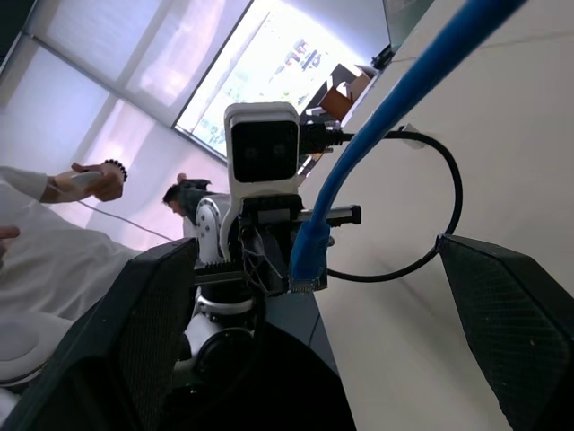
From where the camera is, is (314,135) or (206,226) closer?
(314,135)

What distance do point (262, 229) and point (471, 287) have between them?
0.140 m

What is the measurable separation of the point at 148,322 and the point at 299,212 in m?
0.167

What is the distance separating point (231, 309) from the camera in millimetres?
351

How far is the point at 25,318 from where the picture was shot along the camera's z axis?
316 millimetres

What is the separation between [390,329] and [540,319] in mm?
268

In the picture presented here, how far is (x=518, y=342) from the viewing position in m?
0.067

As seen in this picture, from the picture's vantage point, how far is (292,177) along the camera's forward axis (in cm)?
23.3

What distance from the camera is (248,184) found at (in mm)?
230

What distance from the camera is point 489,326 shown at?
0.251 feet

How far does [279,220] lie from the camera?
0.224m

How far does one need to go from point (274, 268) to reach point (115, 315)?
111 millimetres

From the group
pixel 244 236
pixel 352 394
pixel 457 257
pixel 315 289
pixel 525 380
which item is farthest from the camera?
pixel 352 394

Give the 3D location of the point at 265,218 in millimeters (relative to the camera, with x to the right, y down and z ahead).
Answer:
(-11, 3, 220)

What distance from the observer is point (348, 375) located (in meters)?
0.325

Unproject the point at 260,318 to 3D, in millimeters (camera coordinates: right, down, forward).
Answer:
(-23, 111, 378)

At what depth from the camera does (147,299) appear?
6.7 centimetres

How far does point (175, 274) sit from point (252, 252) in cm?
11.0

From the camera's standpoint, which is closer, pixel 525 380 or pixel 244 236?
pixel 525 380

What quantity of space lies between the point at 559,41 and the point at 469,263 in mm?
364

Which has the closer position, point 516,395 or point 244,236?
point 516,395

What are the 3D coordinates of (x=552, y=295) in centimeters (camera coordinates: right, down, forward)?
(5.0, 1.5, 6.4)

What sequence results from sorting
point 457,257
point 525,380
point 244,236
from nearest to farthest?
1. point 525,380
2. point 457,257
3. point 244,236
